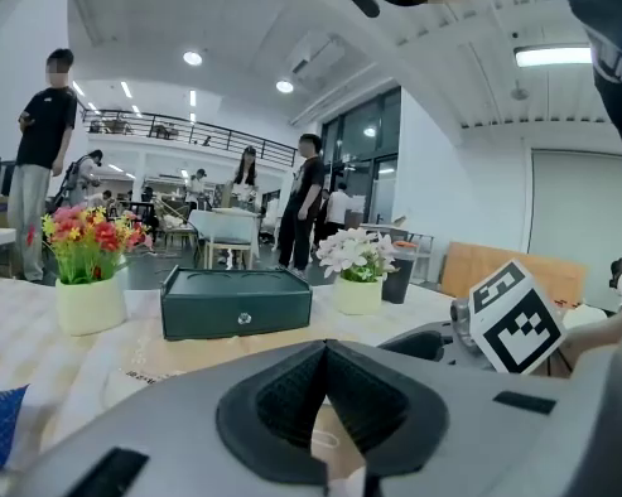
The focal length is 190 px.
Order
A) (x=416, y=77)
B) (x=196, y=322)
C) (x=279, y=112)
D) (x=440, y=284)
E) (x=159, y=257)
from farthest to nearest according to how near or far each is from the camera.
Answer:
(x=279, y=112)
(x=440, y=284)
(x=159, y=257)
(x=416, y=77)
(x=196, y=322)

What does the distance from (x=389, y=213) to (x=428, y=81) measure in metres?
2.779

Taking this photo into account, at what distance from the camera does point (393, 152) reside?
3757 millimetres

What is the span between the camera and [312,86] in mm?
4870

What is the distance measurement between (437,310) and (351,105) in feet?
20.547

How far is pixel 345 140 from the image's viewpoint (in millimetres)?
5270

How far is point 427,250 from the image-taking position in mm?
2748

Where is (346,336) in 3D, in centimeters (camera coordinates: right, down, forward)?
(6.2, 15.8, 32.1)

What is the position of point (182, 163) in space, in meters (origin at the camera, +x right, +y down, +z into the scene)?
(-4.033, -2.625, 5.048)

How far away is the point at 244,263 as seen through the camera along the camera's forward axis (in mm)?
1929

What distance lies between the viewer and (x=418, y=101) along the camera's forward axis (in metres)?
1.749

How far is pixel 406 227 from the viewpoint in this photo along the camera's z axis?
3.278 m

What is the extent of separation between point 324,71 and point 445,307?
6286mm

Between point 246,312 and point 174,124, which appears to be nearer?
point 246,312

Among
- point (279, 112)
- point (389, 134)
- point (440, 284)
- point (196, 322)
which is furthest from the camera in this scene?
point (279, 112)

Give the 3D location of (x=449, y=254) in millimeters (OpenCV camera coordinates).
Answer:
(2145, 97, 2542)

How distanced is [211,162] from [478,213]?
693.9 centimetres

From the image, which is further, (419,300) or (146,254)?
(146,254)

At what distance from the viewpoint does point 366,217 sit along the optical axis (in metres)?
4.533

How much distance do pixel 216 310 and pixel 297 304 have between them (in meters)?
0.133

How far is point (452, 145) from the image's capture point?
2.508 meters

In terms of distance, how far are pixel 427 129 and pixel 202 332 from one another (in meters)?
4.207
